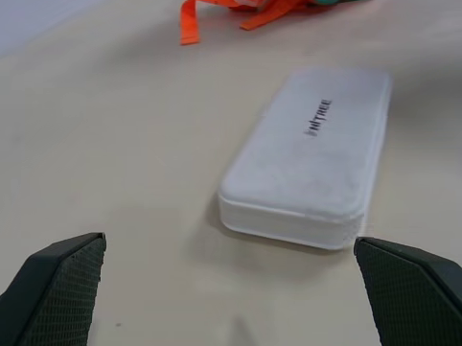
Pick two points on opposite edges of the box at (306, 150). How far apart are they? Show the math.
Actual size ≈ 7.4 cm
Edge pixels: (248, 138), (378, 165)
Size in the image = √((378 - 248)² + (165 - 138)²) = 133 px
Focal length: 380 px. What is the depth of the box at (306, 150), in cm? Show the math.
Depth = focal length · actual size / size in the image = 380 · 7.4 / 133 = 21.1 cm
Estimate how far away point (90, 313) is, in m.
0.094
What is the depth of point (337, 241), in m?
0.186
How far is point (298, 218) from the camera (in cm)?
18.6
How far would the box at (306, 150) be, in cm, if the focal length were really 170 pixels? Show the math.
Depth = focal length · actual size / size in the image = 170 · 7.4 / 133 = 9.5 cm
